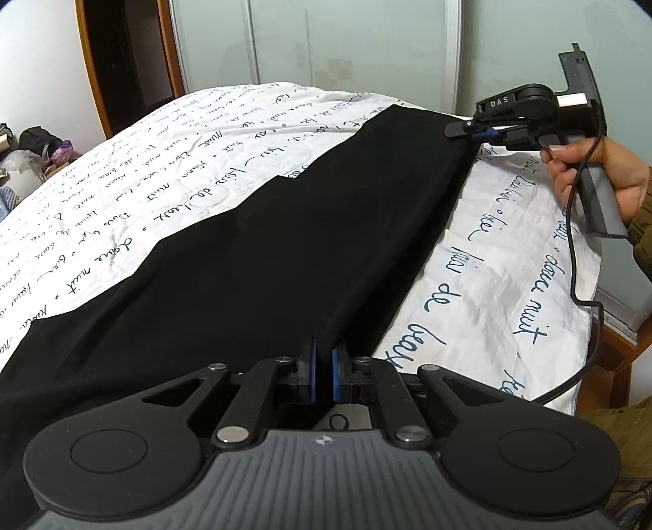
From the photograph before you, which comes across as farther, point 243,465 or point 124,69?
point 124,69

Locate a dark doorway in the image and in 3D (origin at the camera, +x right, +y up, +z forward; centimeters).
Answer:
(122, 61), at (-260.6, 271.4, 259.1)

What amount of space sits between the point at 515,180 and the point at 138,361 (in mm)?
382

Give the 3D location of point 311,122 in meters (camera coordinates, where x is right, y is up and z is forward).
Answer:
(-0.019, 0.223, 0.418)

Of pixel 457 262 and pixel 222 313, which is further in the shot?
pixel 457 262

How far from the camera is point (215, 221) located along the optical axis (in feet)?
0.788

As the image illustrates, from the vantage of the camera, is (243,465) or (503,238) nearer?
(243,465)

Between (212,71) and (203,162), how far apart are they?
3.859 feet

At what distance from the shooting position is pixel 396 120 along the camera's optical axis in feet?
1.191

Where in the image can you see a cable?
(572, 273)

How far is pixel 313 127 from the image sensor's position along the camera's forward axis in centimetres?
40.2

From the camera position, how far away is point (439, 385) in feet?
0.265

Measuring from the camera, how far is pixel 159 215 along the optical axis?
29.3cm

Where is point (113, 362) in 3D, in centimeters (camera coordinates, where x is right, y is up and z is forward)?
(-13.5, -5.8, 15.6)

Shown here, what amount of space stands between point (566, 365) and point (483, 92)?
63.1 centimetres

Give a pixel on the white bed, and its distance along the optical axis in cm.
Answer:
(171, 163), 38.5 cm

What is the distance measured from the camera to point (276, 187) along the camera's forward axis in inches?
10.96

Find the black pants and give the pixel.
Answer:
[285,245]

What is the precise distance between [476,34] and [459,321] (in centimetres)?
65.3

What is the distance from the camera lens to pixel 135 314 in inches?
7.19

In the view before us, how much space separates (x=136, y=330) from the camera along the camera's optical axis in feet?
0.570
